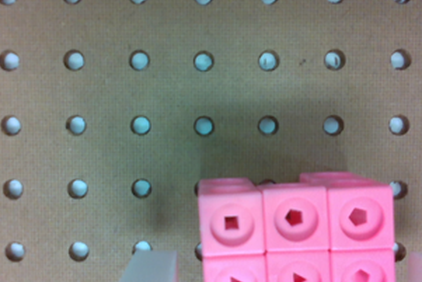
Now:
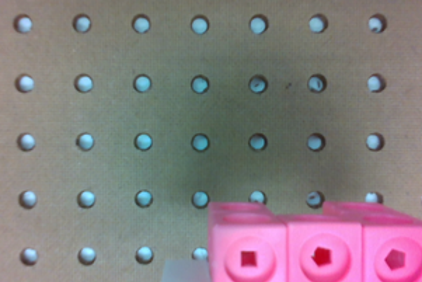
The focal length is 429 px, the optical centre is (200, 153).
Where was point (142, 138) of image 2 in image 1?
[139, 121]
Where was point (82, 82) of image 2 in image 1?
[72, 58]
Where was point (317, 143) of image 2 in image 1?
[334, 127]
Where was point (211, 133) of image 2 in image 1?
[215, 116]
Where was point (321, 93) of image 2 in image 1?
[339, 70]
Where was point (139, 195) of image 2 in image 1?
[136, 184]
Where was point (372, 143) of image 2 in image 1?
[395, 127]
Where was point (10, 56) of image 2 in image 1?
out of view
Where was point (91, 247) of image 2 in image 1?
[84, 241]
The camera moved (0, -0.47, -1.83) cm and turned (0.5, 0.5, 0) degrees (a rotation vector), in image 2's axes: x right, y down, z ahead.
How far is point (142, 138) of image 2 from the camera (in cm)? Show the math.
Same point in image 1: (139, 121)
Lens distortion: small
Corrected for the turn = (139, 121) rotated by (-0.5, -0.5, 0) degrees = (135, 125)
Disparity in y = 125 − 138 = -13 px
Pixels from centre = 125 − 153 = -28 px
Depth = (focal length × move down − pixels from centre × move ahead) / disparity = (429 × (-0.47) − (-28) × (-1.83)) / (-13) = (-201.63 − 51.24) / (-13) = -252.87 / (-13) = 19.5 cm
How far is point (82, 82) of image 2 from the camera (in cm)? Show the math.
Same point in image 1: (72, 58)
Lens distortion: small
Corrected for the turn = (72, 58) rotated by (-0.5, -0.5, 0) degrees = (68, 62)
Disparity in y = 62 − 82 = -20 px
Pixels from centre = 62 − 153 = -91 px
Depth = (focal length × move down − pixels from centre × move ahead) / disparity = (429 × (-0.47) − (-91) × (-1.83)) / (-20) = (-201.63 − 166.53) / (-20) = -368.16 / (-20) = 18.4 cm
